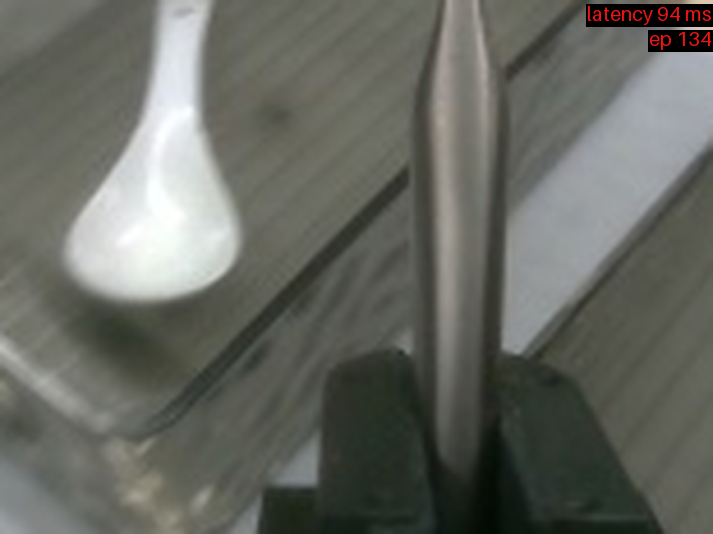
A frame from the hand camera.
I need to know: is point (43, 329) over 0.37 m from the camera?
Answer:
No
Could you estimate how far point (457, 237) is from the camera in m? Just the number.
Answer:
0.088
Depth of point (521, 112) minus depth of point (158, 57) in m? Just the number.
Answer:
-0.052
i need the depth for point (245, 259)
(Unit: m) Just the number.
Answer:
0.277
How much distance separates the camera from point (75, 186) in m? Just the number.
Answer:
0.287
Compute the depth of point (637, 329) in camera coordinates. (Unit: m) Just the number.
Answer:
0.273
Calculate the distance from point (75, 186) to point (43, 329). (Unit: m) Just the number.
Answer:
0.048
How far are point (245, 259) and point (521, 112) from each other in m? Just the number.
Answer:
0.085
